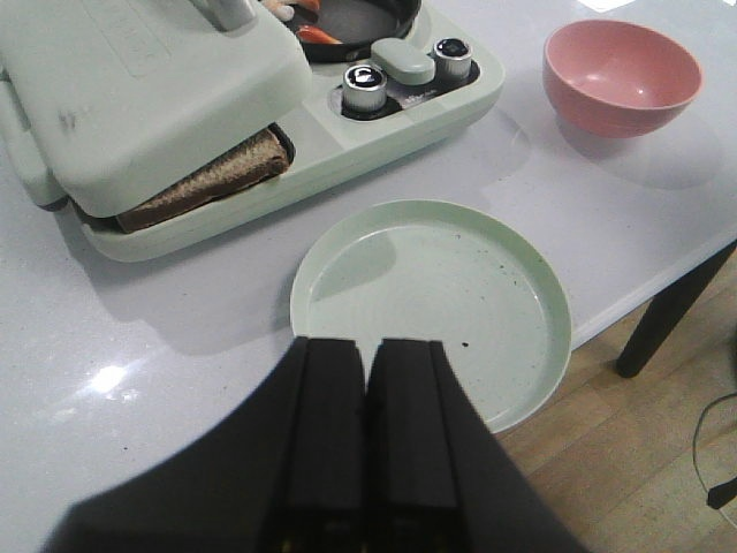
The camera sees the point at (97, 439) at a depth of 32.8 cm.
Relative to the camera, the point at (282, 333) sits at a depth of 37.5 cm.
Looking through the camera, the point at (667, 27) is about 63.4 cm away.
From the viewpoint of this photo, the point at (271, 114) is 34.7 cm away.
